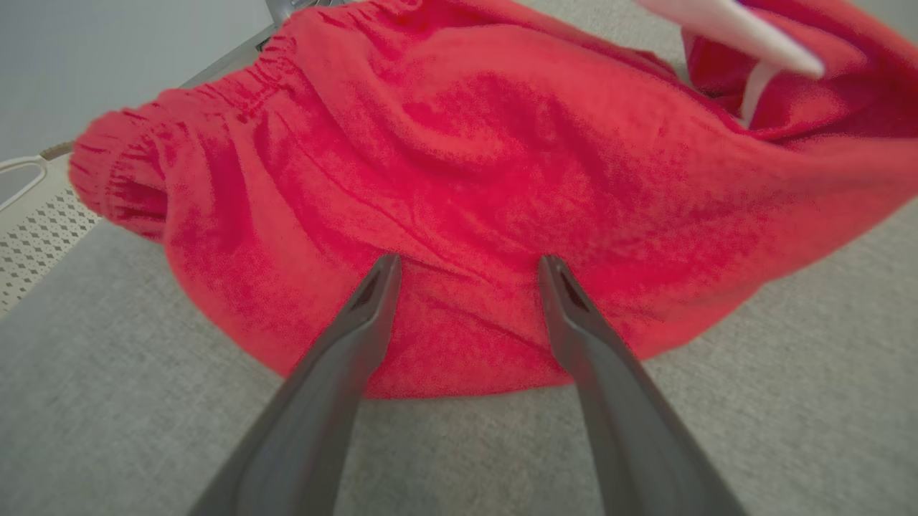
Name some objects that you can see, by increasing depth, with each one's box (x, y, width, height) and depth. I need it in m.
1. white plastic object: [635, 0, 190, 127]; 0.075 m
2. red cloth: [70, 0, 848, 398]; 0.109 m

